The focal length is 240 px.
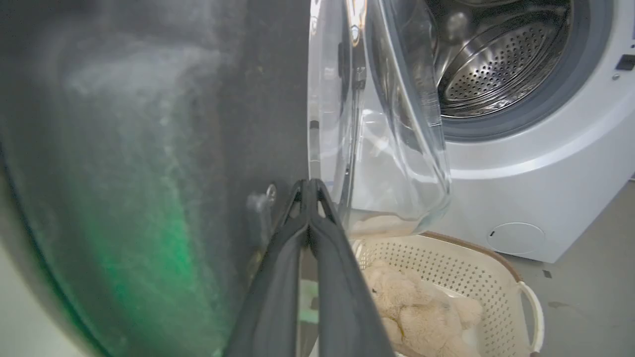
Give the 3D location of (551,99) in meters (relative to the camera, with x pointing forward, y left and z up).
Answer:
(0.385, -0.400, 0.122)

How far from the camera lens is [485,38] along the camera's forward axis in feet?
2.09

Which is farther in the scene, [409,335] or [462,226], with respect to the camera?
[462,226]

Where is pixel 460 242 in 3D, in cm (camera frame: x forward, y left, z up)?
(47.5, -29.2, -14.1)

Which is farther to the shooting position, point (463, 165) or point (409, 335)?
point (463, 165)

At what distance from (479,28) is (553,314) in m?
0.72

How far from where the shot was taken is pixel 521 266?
581 millimetres

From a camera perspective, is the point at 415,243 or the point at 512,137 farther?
the point at 415,243

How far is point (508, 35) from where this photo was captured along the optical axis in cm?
61.3

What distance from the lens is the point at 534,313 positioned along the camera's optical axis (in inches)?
14.15

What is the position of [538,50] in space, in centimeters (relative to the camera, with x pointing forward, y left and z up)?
(59.8, -58.8, 31.8)

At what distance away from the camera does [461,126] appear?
472mm

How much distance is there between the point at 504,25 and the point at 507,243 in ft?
1.84

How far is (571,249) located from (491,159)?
1.354 feet

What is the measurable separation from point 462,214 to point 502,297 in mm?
184

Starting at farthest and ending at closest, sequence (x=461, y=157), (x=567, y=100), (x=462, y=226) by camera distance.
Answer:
(x=462, y=226), (x=461, y=157), (x=567, y=100)

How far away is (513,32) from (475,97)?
18.5cm

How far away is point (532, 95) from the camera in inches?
15.94

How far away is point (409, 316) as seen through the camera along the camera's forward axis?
0.42 metres

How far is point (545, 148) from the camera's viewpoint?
428 millimetres

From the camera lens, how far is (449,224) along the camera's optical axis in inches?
23.20

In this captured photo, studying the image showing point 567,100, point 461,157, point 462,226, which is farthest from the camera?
point 462,226

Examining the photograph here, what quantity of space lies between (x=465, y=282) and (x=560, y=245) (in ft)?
0.79
